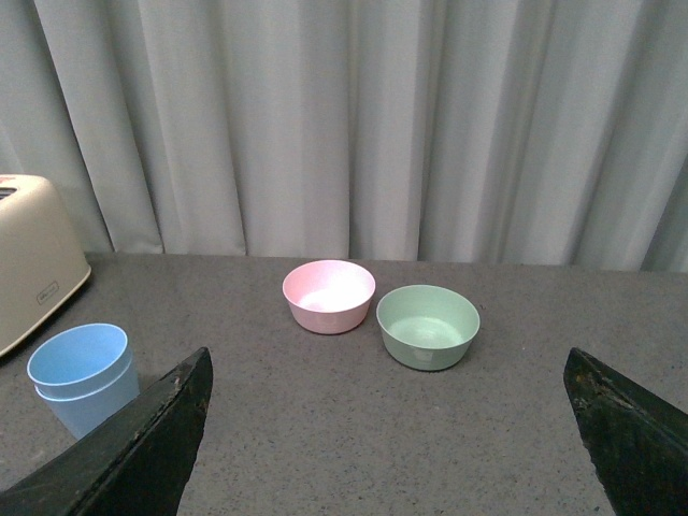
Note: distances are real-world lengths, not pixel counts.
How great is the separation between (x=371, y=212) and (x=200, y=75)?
12.33 inches

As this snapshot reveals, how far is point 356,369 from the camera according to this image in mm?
486

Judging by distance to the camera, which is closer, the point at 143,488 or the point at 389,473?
the point at 143,488

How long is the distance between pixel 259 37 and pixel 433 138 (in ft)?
0.912

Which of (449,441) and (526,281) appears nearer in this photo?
(449,441)

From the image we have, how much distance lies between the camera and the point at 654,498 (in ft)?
0.246

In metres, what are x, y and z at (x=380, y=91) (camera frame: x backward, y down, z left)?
(-0.587, -0.236, -0.049)

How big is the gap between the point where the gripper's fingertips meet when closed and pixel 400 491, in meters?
0.315

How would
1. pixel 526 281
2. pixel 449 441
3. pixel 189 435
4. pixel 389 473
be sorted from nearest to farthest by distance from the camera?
pixel 189 435 → pixel 389 473 → pixel 449 441 → pixel 526 281

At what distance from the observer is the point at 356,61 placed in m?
0.584

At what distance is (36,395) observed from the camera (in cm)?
46.1

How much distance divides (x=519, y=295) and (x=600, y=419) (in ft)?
1.859

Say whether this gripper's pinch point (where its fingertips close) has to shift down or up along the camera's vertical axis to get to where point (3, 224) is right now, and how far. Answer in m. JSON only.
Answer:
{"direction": "up", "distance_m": 0.067}

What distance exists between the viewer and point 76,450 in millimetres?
67

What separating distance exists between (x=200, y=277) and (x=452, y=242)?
0.408 meters

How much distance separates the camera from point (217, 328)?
55.2 centimetres

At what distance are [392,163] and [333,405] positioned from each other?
1.170 ft

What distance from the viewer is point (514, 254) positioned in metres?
0.734

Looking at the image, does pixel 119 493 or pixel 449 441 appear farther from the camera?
pixel 449 441

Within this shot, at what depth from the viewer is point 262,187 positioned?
0.661m

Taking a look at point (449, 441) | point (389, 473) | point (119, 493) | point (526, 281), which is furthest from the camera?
point (526, 281)

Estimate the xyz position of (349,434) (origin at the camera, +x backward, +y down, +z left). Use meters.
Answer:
(-0.411, 0.165, -0.005)

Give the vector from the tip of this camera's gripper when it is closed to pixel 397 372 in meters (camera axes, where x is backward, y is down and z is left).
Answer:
(-0.381, 0.100, -0.051)

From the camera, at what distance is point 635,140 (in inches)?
24.11

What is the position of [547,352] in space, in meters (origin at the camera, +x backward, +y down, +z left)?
(-0.509, 0.106, -0.243)

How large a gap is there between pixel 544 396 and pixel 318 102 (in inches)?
17.79

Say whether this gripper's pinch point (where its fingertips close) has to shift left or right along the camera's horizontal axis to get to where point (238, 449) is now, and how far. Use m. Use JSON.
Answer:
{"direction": "left", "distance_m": 0.107}
